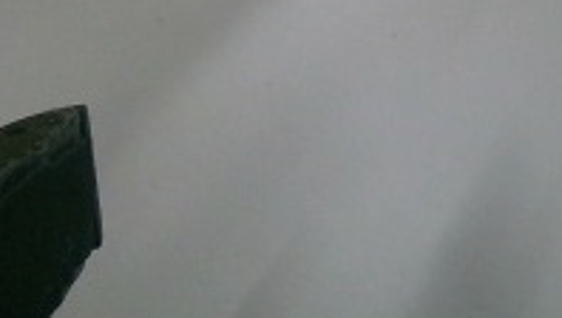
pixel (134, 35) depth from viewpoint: 17.8 cm
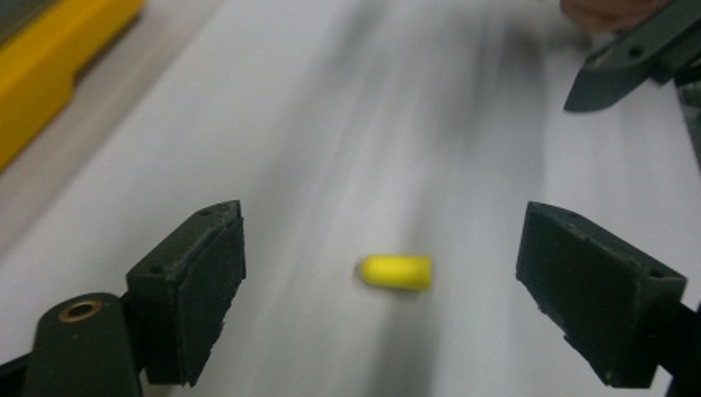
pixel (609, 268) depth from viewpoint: 6.7 cm
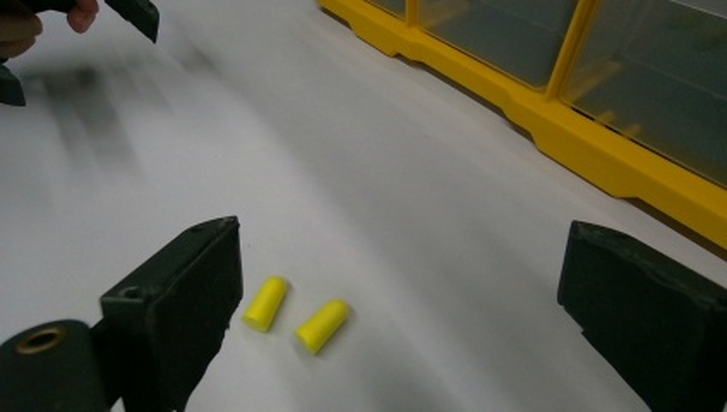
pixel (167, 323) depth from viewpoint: 6.2 cm
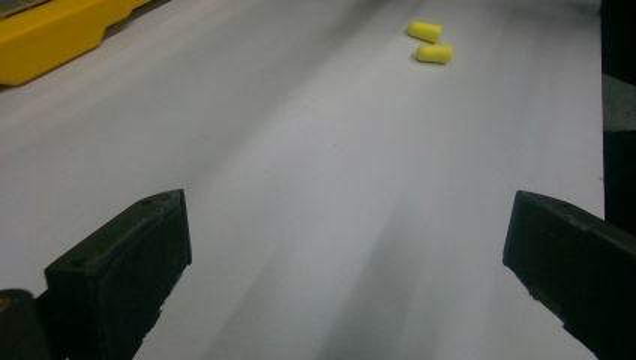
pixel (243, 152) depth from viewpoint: 16.7 cm
